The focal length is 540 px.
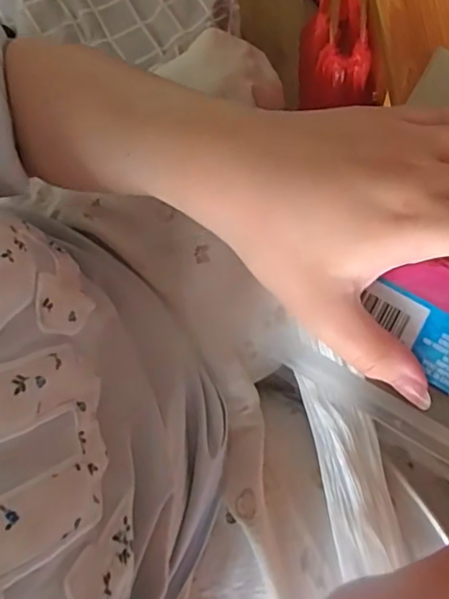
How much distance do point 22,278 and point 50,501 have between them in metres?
0.104

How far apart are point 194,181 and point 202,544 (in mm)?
320

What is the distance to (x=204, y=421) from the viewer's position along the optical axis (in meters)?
0.437

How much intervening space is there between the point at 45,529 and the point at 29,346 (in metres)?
0.080

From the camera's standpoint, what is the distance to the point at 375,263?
0.212 m

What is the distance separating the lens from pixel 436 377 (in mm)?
232

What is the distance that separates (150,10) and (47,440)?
52.8 centimetres

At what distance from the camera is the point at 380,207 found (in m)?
0.200

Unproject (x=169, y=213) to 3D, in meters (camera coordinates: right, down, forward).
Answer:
(-0.041, -0.077, 0.456)

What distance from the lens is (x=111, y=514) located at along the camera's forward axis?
0.331m

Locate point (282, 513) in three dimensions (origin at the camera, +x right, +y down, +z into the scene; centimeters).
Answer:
(5.3, 15.7, 46.8)

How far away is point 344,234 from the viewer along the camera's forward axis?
0.677ft

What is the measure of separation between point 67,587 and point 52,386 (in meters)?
0.085

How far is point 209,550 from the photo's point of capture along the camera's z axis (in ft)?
1.528

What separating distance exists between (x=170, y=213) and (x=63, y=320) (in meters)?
0.158

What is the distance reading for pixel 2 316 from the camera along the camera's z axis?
0.288m

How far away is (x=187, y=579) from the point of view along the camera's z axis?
46.3cm

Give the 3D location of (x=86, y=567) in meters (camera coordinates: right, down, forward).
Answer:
(-0.056, 0.114, 0.299)
